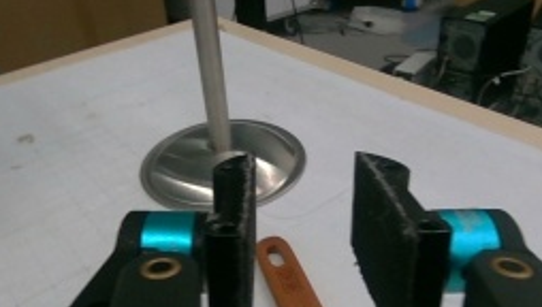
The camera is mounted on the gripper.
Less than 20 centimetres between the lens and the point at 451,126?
No
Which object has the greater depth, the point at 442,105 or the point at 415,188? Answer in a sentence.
The point at 442,105 is the more distant one.
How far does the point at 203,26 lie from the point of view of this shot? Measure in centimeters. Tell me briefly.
34.3 centimetres or so.
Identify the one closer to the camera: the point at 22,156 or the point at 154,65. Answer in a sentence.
The point at 22,156 is nearer.
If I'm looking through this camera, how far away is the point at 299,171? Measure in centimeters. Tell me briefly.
Roughly 39.4 centimetres from the viewpoint.
